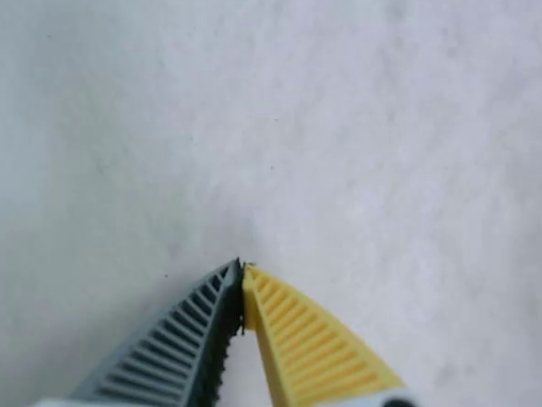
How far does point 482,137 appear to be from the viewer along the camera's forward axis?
0.144 meters

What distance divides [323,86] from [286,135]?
2.2 cm

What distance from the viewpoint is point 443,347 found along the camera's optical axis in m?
0.135

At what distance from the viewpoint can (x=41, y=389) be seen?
0.141 meters

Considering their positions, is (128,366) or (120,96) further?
(120,96)

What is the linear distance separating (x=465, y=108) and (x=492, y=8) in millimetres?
39

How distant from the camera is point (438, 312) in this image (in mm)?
138

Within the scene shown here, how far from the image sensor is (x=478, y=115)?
0.475 feet

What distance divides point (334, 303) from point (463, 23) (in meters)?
0.109

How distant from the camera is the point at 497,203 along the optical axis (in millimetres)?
141

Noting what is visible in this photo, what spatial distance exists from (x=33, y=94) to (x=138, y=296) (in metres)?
0.086

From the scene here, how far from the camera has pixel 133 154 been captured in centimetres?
15.1

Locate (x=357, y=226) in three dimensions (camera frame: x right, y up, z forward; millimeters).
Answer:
(30, -8, 142)

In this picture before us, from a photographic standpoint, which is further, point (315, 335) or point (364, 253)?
point (364, 253)

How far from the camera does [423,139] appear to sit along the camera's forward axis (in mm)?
145

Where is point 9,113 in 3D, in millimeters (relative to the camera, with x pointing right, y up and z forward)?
(-98, 34, 157)

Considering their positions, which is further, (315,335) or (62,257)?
(62,257)

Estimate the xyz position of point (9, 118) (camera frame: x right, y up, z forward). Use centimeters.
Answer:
(-9.8, 3.2, 15.7)

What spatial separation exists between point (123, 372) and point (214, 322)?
0.91 inches

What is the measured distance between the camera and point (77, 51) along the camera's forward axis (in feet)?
0.521
